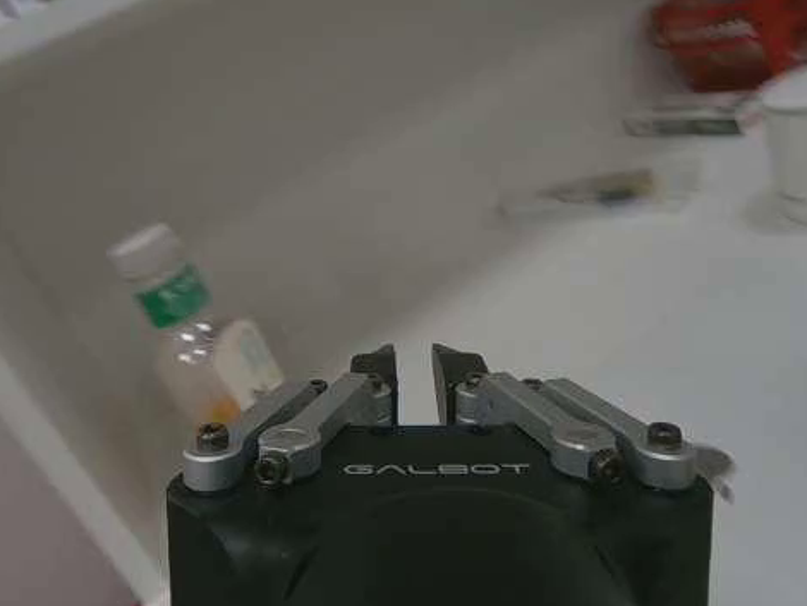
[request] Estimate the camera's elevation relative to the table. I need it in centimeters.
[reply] about 27.6 cm
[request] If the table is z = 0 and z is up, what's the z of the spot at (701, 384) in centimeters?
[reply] about 0.0 cm
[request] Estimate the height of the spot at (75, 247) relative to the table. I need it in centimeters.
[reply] about 18.1 cm
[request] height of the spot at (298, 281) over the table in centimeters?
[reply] about 4.5 cm
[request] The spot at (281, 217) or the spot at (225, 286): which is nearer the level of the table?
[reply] the spot at (225, 286)
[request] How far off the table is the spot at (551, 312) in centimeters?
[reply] about 0.0 cm
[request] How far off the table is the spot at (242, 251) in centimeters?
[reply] about 10.2 cm
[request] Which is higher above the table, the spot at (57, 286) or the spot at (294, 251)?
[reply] the spot at (57, 286)
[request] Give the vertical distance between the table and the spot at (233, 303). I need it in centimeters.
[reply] about 6.1 cm
